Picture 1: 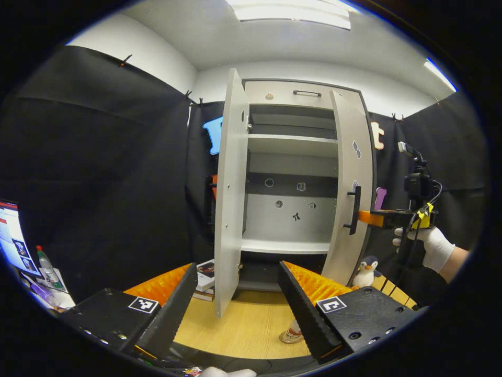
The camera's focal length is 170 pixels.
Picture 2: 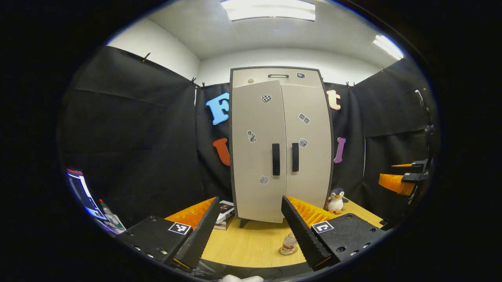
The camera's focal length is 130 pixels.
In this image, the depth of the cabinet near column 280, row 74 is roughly 22 in.
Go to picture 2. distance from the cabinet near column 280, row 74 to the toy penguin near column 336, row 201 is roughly 37 in
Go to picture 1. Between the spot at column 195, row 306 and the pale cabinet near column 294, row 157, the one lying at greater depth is the pale cabinet near column 294, row 157.
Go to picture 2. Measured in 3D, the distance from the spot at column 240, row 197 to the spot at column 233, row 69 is 31 in.
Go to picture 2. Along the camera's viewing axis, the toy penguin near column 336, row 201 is 25 in out.
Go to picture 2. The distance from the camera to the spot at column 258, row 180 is 21 in.
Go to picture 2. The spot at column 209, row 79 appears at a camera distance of 60 in.
